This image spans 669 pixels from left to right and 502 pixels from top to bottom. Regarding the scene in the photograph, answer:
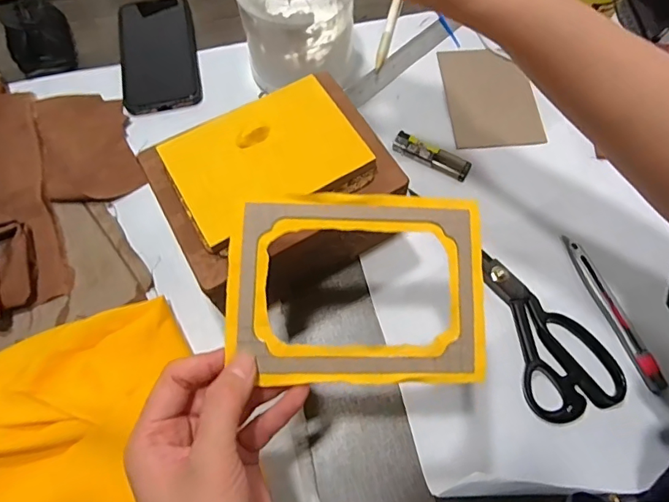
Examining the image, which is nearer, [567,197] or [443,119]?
[567,197]

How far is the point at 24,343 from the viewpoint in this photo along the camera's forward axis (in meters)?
0.410

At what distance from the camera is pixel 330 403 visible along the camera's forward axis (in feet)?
1.352

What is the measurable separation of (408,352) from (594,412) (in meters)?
0.221

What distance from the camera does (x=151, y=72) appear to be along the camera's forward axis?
0.543m

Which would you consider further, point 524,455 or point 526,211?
point 526,211

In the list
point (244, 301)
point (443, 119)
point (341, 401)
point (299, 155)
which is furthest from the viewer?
point (443, 119)

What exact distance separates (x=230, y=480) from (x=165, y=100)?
42.2cm

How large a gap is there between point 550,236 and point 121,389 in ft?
1.306

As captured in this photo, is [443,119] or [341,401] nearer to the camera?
[341,401]

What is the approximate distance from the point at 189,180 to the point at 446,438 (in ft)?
0.939

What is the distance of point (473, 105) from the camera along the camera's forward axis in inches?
20.25

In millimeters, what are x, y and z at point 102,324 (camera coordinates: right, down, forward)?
(-191, 60, 416)

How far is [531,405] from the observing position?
15.66 inches

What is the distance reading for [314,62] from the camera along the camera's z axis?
1.555ft

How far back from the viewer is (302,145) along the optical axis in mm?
373

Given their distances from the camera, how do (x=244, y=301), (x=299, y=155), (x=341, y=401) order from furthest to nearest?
(x=341, y=401)
(x=299, y=155)
(x=244, y=301)

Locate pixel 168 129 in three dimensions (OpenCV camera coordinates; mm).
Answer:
(-177, -131, 521)

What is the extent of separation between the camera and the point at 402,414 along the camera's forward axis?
0.402m

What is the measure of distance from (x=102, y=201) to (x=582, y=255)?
0.465 metres

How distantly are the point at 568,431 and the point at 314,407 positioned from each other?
208mm

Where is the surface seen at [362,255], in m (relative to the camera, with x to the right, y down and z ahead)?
(0.027, 0.003, 0.458)

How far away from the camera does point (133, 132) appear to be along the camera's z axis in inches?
20.48
